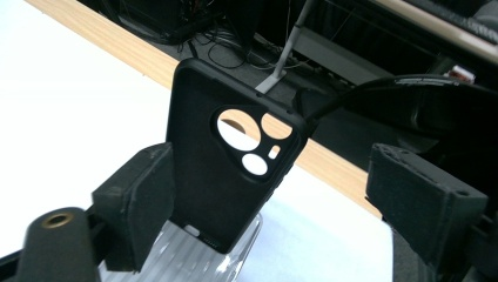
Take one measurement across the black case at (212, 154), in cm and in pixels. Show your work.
Actual size ~ 7.7 cm
Edge pixels: (168, 127), (272, 191)
Size in pixels = sqrt((272 - 168)**2 + (191 - 127)**2) = 122 px
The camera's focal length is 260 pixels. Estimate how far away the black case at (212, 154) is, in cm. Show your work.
Depth = focal length * actual size / size in pixels = 260 * 7.7 / 122 = 16.4 cm
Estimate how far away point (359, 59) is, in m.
1.44
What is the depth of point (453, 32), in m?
0.88
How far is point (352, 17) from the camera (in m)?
1.48
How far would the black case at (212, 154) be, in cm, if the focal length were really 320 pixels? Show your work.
Depth = focal length * actual size / size in pixels = 320 * 7.7 / 122 = 20.2 cm
